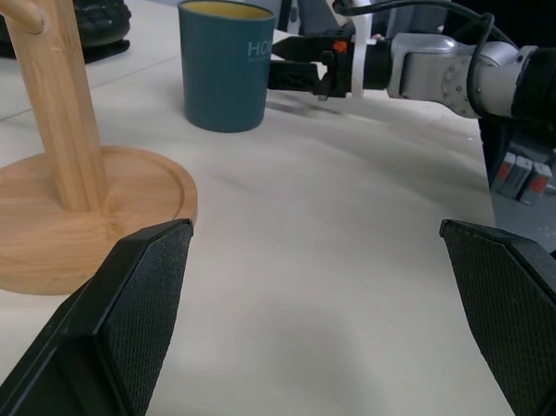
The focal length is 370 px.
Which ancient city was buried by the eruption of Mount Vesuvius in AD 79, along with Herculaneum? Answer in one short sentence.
The city was Pompeii.

Can you tell how far the mug at (223, 67) is from the camera in m?
Approx. 0.296 metres

The surface at (386, 241) — depth in m?
Approx. 0.237 metres

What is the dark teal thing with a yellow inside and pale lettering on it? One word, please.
Mug

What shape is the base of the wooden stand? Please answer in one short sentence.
The base is round, like a flat disc.

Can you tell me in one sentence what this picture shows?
A robot gripper's two black fingers reach over a white table holding a round-based wooden stand and a dark teal mug, with a silver and black robot arm near the mug.

